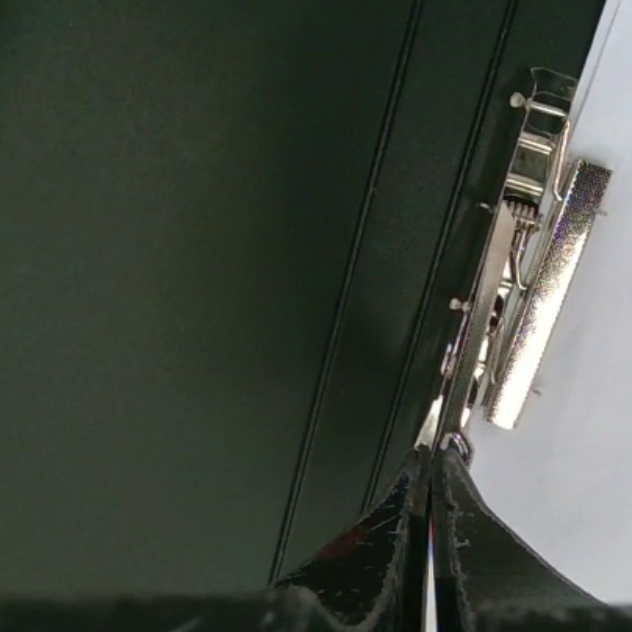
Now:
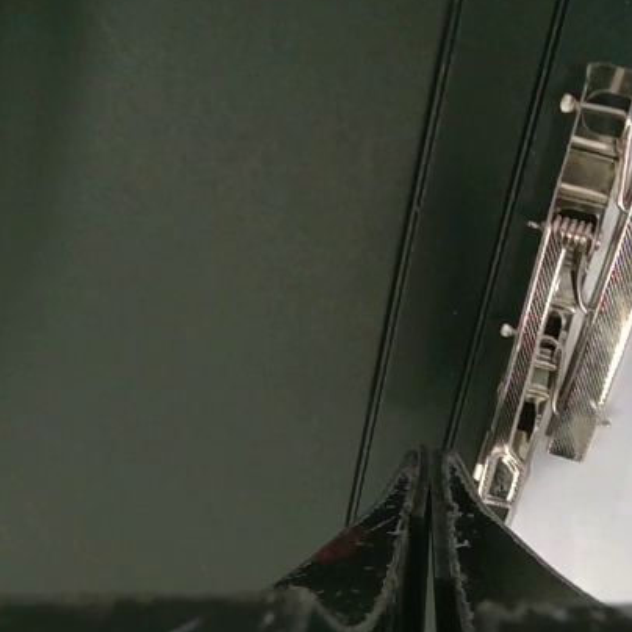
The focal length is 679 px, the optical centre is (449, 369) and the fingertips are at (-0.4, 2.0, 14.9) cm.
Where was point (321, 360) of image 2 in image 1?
[270, 336]
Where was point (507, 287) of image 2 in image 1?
[454, 265]
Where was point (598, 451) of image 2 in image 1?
[529, 418]
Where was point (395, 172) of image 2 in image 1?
[354, 153]
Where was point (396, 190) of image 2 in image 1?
[355, 170]
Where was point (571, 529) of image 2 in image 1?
[504, 492]
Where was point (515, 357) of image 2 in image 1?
[462, 330]
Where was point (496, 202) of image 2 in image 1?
[446, 185]
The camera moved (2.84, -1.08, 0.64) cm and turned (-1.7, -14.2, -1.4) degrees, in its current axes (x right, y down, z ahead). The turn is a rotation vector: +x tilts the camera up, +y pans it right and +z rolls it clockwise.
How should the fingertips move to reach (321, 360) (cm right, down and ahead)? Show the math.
Same point in image 1: (270, 336)
Lens distortion: small
Without the rotation = (270, 336) rotated by (1.7, 14.2, 1.4) degrees = (443, 315)
Parallax in x = 443 - 321 = 122 px
Pixels from centre = 443 - 449 = -6 px
Depth = (focal length × move right - pixels from centre × move ahead) / parallax = (679 × 2.84 - (-6) × 0.64) / 122 = (1928.36 - (-3.84)) / 122 = 1932.2 / 122 = 15.8 cm
Right of the camera = (x - centre x) × depth / focal length = (321 - 449) × 15.8 / 679 = -3.0 cm
Down from the camera = (y - centre y) × depth / focal length = (360 - 369) × 15.8 / 679 = -0.2 cm
Offset = (right, down, depth) - fingertips = (-3.0, -0.2, 15.8) - (-0.4, 2.0, 14.9) = (-2.6, -2.2, 0.9) cm
Between the fingers? no
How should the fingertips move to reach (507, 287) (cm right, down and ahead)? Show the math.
Same point in image 1: (454, 265)
Lens distortion: small
Without the rotation = (454, 265) rotated by (1.7, 14.2, 1.4) degrees = (630, 243)
Parallax in x = 630 - 507 = 123 px
Pixels from centre = 630 - 449 = 181 px
Depth = (focal length × move right - pixels from centre × move ahead) / parallax = (679 × 2.84 - 181 × 0.64) / 123 = (1928.36 - 115.84) / 123 = 1812.52 / 123 = 14.7 cm
Right of the camera = (x - centre x) × depth / focal length = (507 - 449) × 14.7 / 679 = 1.3 cm
Down from the camera = (y - centre y) × depth / focal length = (287 - 369) × 14.7 / 679 = -1.8 cm
Offset = (right, down, depth) - fingertips = (1.3, -1.8, 14.7) - (-0.4, 2.0, 14.9) = (1.7, -3.8, -0.2) cm
Between the fingers? no
